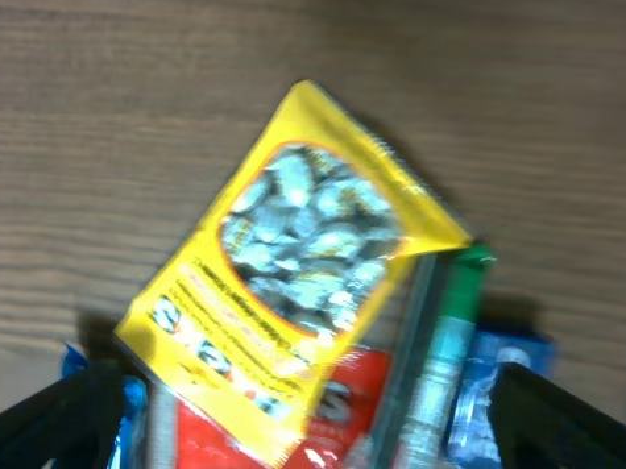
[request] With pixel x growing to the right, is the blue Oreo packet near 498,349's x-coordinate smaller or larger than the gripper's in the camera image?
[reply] larger
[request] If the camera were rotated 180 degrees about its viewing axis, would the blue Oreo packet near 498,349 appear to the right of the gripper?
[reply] no
